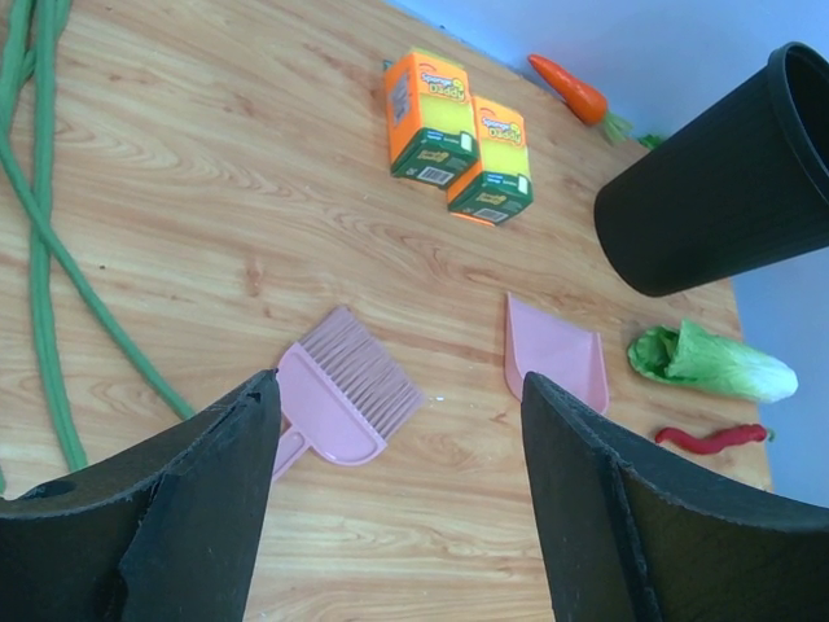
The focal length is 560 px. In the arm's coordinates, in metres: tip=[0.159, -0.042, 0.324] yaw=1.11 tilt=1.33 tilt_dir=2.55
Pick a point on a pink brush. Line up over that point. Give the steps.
Pink brush: pixel (352, 398)
Where the gripper would land: (181, 488)
Offset right in the image ≈ 0.130 m
Offset up in the image ≈ 0.086 m
Image right, in the arm's axes = (cos(yaw), sin(yaw)) = (cos(1.11), sin(1.11)) = (0.445, 0.896)
Image up, in the arm's axes = (-sin(yaw), cos(yaw)) = (-0.896, 0.445)
Move = offset right · image right + offset up · image up = 0.130 · (0.445, 0.896) + 0.086 · (-0.896, 0.445) = (-0.019, 0.155) m
Target = tip + move = (0.159, -0.042) + (-0.019, 0.155) = (0.140, 0.113) m
Length of the move = √((-0.019)² + 0.155²) = 0.156 m
Already lined up (within 0.02 m)? 0.156 ≥ 0.02, so no
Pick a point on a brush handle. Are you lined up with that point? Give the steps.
Brush handle: pixel (294, 446)
Where the gripper would land: (181, 488)
Offset right in the image ≈ 0.082 m
Offset up in the image ≈ 0.040 m
Image right, in the arm's axes = (cos(yaw), sin(yaw)) = (cos(1.11), sin(1.11)) = (0.445, 0.896)
Image up, in the arm's axes = (-sin(yaw), cos(yaw)) = (-0.896, 0.445)
Move = offset right · image right + offset up · image up = 0.082 · (0.445, 0.896) + 0.040 · (-0.896, 0.445) = (0.001, 0.091) m
Target = tip + move = (0.159, -0.042) + (0.001, 0.091) = (0.160, 0.049) m
Length of the move = √(0.001² + 0.091²) = 0.091 m
Lined up (within 0.02 m)? 0.091 ≥ 0.02, so no
